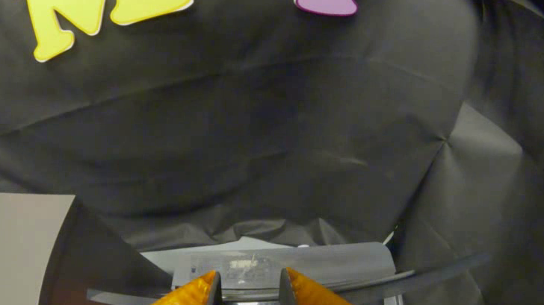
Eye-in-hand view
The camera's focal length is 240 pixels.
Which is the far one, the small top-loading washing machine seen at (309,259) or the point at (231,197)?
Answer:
The point at (231,197) lies farther out.
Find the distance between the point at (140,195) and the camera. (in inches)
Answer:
The camera is 29.7 inches from the point at (140,195).
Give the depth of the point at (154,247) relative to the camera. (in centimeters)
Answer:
Depth: 96.1 centimeters.
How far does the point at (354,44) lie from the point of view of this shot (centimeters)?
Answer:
Its depth is about 46.2 centimeters.
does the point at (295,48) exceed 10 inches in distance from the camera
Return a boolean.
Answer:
True
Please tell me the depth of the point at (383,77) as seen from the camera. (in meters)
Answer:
It's about 0.502 meters away.
